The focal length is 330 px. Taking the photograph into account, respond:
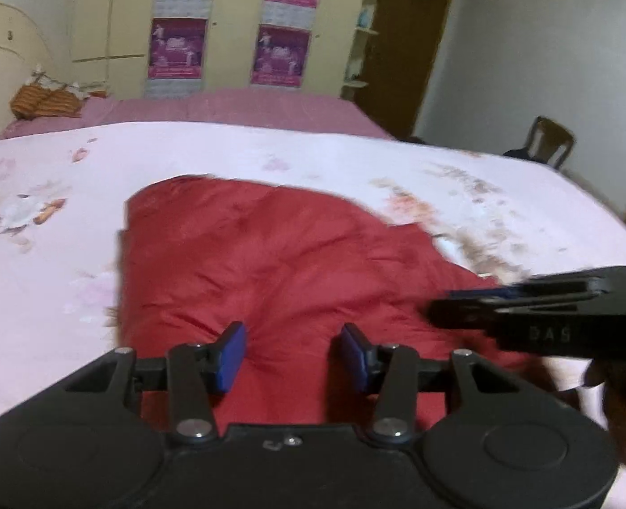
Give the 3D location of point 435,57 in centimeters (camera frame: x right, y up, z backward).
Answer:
(120.5, 188.2, -268.1)

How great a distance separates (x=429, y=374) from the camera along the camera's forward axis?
0.320ft

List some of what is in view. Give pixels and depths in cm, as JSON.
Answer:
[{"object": "red padded jacket", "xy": [279, 253], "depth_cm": 17.8}, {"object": "pink floral bed cover", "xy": [33, 285], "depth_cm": 18.5}, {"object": "wooden chair", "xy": [551, 142], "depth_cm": 181.4}]

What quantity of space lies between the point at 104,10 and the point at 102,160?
6.364 ft

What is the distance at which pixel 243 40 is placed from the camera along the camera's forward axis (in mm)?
1823

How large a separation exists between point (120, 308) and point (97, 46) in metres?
2.187

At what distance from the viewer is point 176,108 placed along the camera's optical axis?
54.07 inches

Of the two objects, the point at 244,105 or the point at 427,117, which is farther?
the point at 427,117

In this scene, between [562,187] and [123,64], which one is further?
[123,64]

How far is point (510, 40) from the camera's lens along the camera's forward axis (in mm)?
1951

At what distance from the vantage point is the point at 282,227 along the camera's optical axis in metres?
0.186

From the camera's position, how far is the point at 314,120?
4.900ft

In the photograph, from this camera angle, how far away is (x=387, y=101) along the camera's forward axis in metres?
2.853

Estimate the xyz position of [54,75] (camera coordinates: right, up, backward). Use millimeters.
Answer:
(-1373, 976, -1212)

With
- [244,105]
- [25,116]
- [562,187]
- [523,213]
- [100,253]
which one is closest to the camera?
[100,253]

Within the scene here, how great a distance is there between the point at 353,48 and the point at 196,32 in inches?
52.18

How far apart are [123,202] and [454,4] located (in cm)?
344.7

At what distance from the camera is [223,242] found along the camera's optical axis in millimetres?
170
